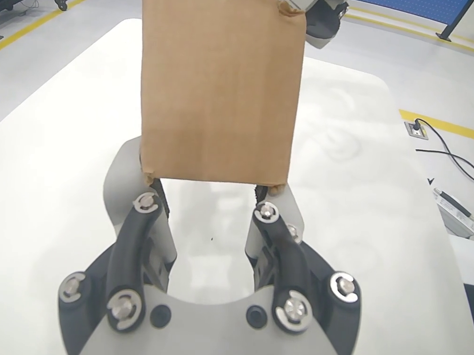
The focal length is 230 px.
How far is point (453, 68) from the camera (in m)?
1.833
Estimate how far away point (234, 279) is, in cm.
20.7
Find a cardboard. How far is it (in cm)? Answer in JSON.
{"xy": [222, 58], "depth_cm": 9.1}
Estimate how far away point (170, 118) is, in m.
0.093
